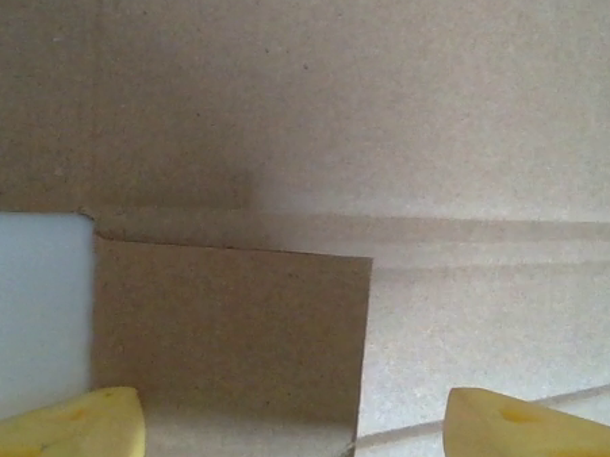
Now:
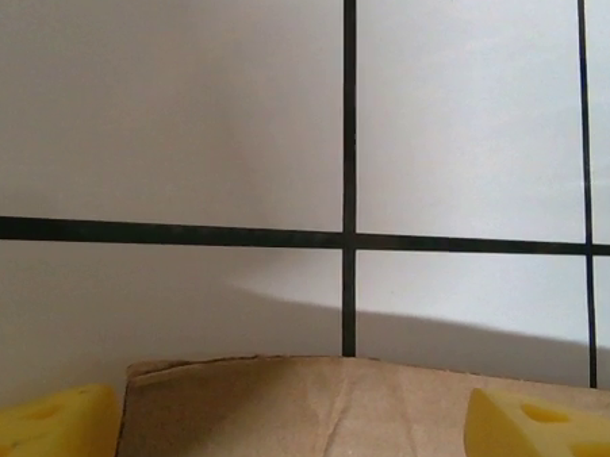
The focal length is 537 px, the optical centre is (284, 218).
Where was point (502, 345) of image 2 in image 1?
out of view
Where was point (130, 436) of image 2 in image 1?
moved
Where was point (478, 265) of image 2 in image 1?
out of view
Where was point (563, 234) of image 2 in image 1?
out of view
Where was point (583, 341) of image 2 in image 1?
out of view
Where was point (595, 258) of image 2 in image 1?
out of view
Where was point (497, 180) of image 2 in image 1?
out of view
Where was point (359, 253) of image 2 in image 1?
out of view
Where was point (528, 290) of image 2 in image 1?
out of view
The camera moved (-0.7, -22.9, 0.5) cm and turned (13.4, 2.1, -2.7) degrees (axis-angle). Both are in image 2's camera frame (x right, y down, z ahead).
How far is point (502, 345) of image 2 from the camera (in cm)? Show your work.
Match in image 1: out of view, so can't triangulate
Depth by eye ≈ 15.2 cm
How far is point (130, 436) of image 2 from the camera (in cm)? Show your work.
Match in image 1: it moved, so can't triangulate
Depth by eye ≈ 9.8 cm
